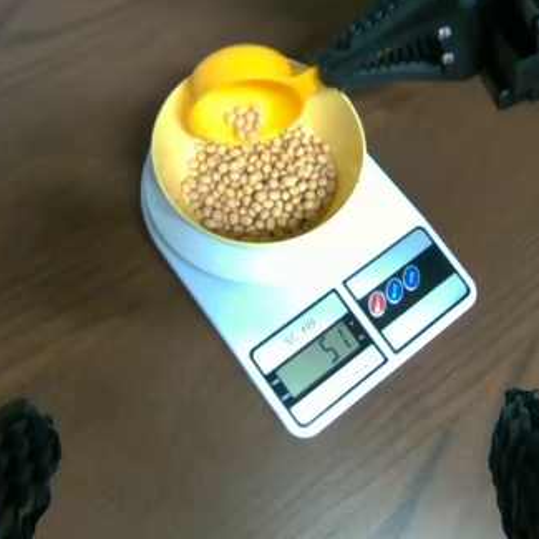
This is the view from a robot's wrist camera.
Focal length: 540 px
Say whether the pale yellow bowl at (330, 116) is less than 12 cm from the pincer tips. Answer in JSON.
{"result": false}
aim check on the yellow scoop at (246, 75), tolerance 1 cm
Answer in JSON.
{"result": false}
Which way, and how far, should the hand shift sideways to be centered on the white scale at (327, 305), in centimetres? Answer in JSON. Positive means right.
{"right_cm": 3.0}
From the tips of the fingers, how far forward along the approach axis is the white scale at (327, 305), in centimetres? Answer in JSON.
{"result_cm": 21.4}
If the hand keeps moving straight where it points, how far until the fingertips are level with the yellow scoop at (246, 75), in centimetres? Answer in JSON.
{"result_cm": 21.3}
